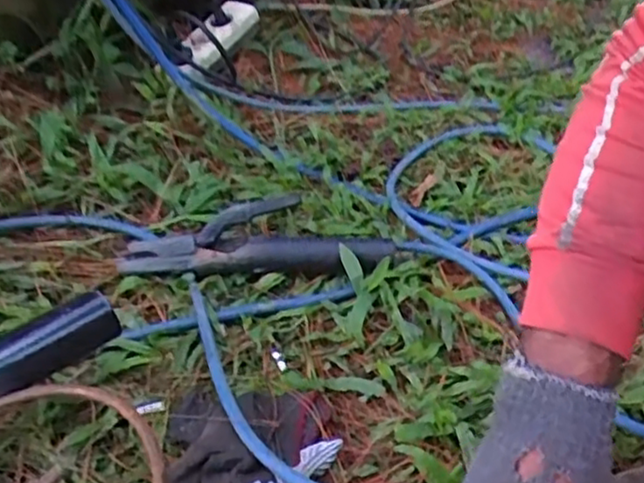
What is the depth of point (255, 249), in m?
0.685
